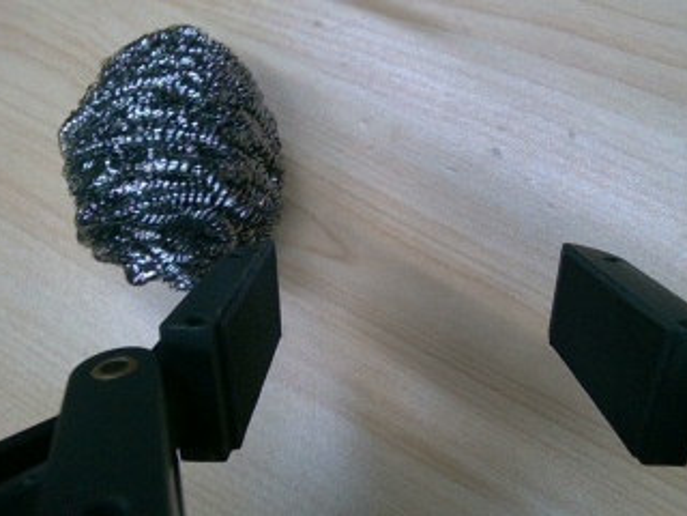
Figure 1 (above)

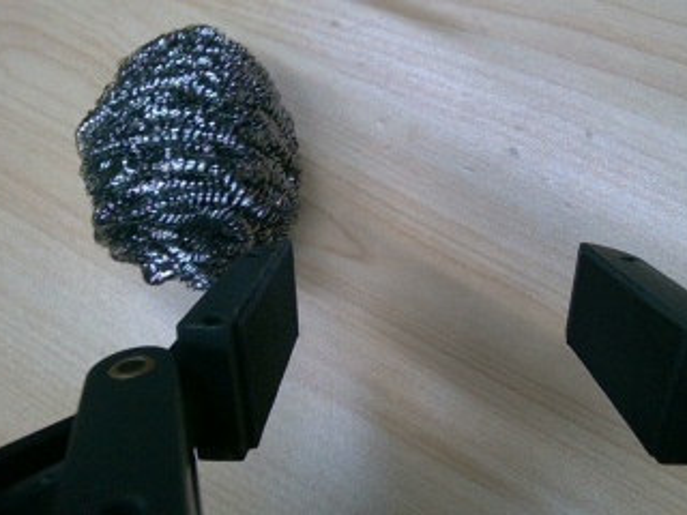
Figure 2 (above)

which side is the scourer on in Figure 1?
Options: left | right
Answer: left
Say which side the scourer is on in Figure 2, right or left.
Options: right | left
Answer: left
